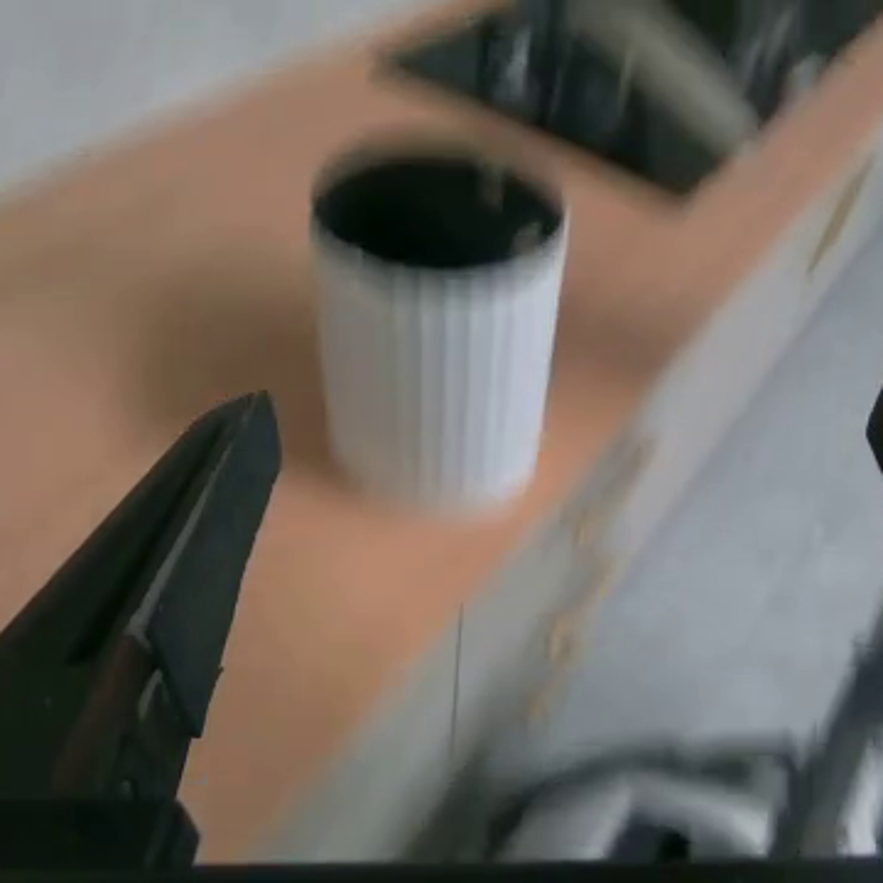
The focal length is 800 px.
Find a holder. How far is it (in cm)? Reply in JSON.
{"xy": [437, 320], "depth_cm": 38.6}
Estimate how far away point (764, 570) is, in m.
1.280
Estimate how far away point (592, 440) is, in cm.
60.3
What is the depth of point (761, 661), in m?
1.161
